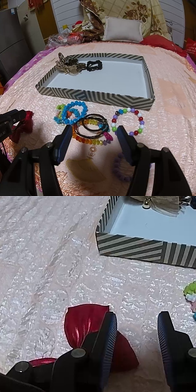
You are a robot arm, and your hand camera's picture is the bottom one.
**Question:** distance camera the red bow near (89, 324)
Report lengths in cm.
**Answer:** ~17 cm

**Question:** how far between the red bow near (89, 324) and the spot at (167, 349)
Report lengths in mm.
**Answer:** ~99 mm

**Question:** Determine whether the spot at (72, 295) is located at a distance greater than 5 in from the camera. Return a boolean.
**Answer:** True

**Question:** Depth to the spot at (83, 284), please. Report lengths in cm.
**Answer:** ~22 cm

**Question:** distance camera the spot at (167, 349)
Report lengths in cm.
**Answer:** ~8 cm

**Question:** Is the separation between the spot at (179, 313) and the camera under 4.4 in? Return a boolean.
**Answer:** False

